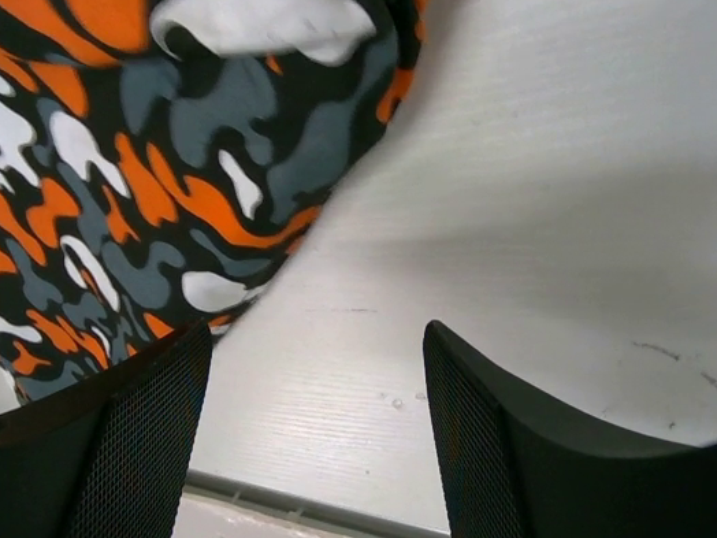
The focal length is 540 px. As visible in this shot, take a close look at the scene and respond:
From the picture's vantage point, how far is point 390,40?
13.3cm

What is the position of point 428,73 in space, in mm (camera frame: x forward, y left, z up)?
(168, -22, 61)

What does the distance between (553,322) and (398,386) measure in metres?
0.08

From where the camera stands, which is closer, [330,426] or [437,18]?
[437,18]

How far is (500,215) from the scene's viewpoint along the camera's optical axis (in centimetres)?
18.5

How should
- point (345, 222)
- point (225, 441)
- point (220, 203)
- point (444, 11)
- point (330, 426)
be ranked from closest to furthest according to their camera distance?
point (444, 11) → point (220, 203) → point (345, 222) → point (330, 426) → point (225, 441)

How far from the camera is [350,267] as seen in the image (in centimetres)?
22.5

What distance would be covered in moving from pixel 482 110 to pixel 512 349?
0.318 feet

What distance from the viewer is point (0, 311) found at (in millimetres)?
353

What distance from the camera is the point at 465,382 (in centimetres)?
10.3

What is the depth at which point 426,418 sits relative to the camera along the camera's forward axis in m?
0.26

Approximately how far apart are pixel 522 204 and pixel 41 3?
5.97 inches

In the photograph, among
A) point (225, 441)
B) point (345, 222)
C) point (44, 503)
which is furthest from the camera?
point (225, 441)

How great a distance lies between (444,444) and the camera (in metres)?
0.12

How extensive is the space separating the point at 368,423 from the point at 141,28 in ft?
0.70

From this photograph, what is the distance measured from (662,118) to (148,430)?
151 millimetres

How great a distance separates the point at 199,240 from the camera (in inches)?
7.88

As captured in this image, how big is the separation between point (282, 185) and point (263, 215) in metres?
0.02

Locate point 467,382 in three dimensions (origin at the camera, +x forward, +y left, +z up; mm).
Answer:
(102, -20, -21)

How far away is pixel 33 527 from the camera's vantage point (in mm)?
63

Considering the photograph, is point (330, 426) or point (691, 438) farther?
point (330, 426)

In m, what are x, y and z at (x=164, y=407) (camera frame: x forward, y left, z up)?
(0.109, 0.040, -0.029)
